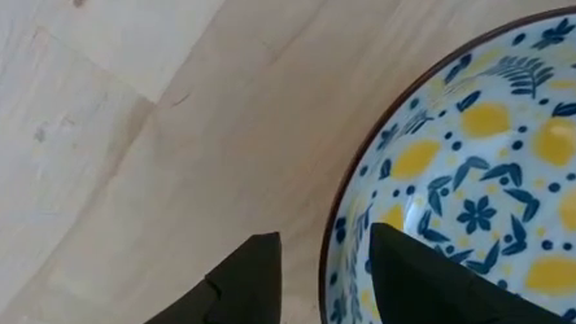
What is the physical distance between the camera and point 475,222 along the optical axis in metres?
0.136

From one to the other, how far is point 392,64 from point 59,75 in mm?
113

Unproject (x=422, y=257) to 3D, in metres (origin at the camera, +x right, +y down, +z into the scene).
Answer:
(0.027, 0.019, 0.083)

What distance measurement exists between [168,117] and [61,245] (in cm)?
6.1

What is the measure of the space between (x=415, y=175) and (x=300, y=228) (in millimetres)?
48

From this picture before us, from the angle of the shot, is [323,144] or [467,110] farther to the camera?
[323,144]

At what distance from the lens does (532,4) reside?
14.5cm

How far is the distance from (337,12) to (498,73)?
0.055m

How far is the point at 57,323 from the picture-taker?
0.156 metres

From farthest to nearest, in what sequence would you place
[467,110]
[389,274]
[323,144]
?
[323,144] → [467,110] → [389,274]

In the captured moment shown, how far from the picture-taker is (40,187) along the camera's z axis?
0.475 ft

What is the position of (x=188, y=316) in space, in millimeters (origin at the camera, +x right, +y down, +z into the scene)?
(-15, 23, 61)

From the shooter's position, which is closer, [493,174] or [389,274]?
[389,274]

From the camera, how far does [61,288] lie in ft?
0.502

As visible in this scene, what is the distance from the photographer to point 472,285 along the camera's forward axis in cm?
7.1

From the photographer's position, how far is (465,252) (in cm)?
13.6

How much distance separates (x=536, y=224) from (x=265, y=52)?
0.105 m

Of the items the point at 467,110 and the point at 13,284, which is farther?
the point at 13,284

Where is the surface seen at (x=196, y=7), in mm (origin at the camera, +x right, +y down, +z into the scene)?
(-30, -51, 137)

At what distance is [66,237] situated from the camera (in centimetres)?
14.9

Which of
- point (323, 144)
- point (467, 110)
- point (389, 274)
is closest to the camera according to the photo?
point (389, 274)

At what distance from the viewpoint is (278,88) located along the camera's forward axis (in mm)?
144
